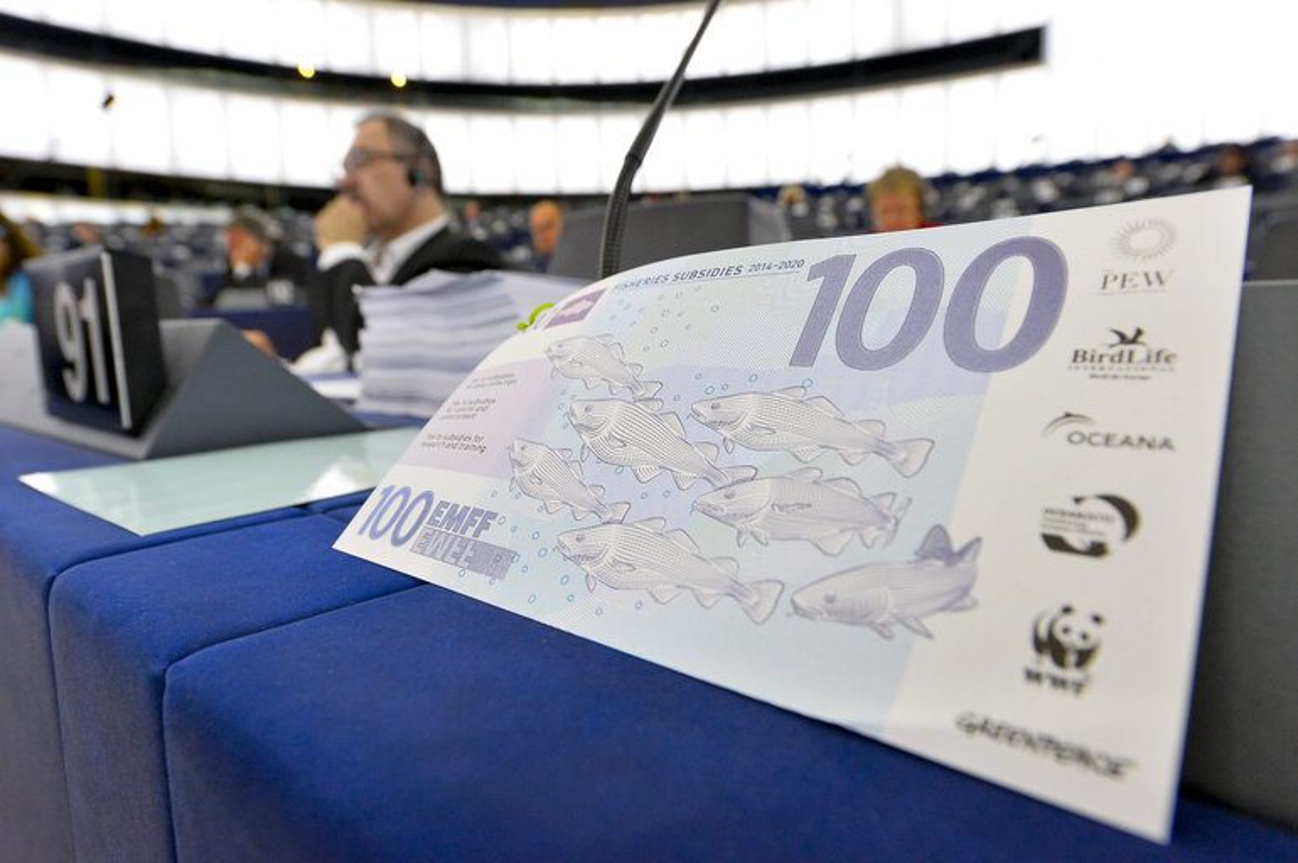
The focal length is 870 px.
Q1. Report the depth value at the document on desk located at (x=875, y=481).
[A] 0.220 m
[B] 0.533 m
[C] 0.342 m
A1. C

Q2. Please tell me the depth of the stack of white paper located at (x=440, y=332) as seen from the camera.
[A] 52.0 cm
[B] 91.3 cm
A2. B

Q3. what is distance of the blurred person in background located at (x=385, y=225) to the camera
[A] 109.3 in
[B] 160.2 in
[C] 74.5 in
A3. C

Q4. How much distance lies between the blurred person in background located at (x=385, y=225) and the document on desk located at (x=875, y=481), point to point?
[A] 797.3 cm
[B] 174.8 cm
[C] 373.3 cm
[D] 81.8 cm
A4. B

